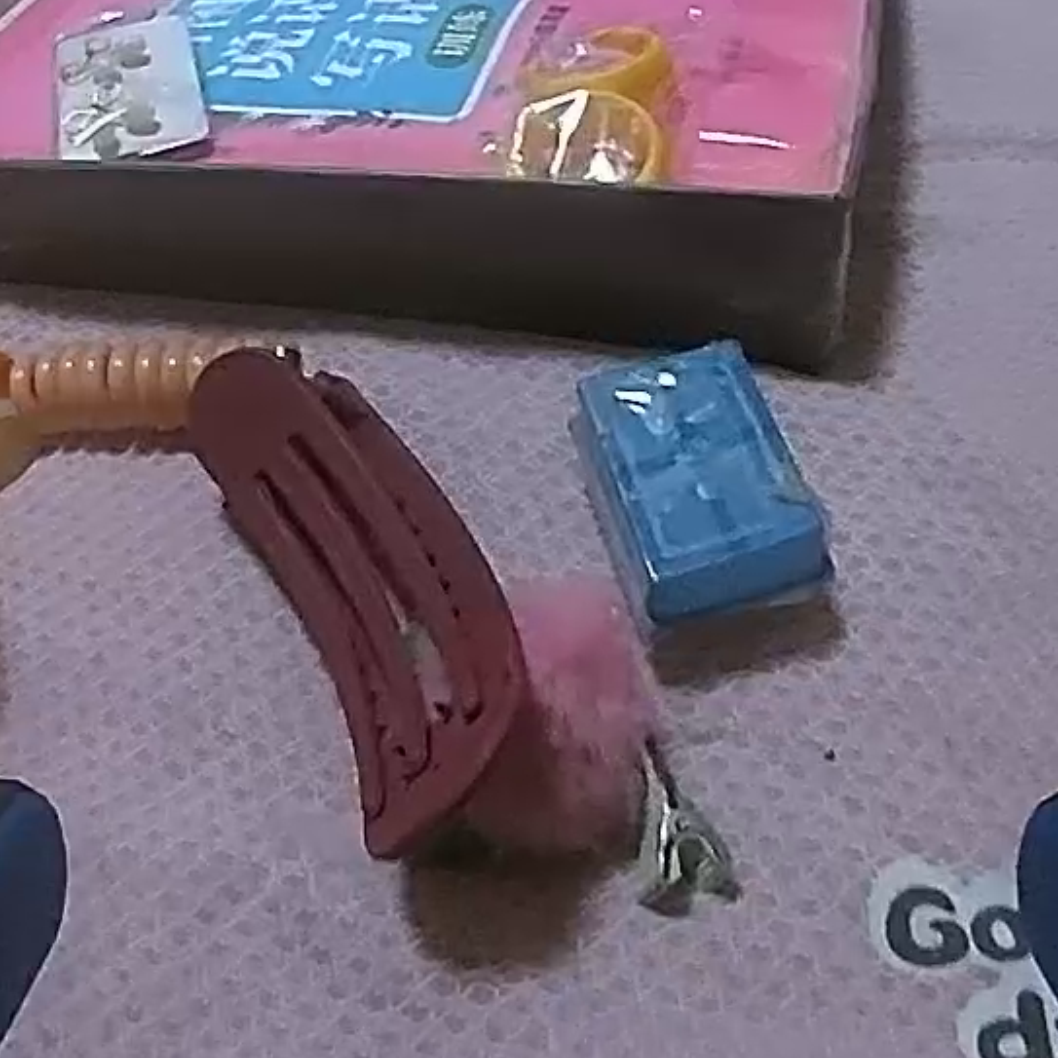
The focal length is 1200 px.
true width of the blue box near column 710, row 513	3.2 cm.
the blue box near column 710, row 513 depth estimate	18.2 cm.
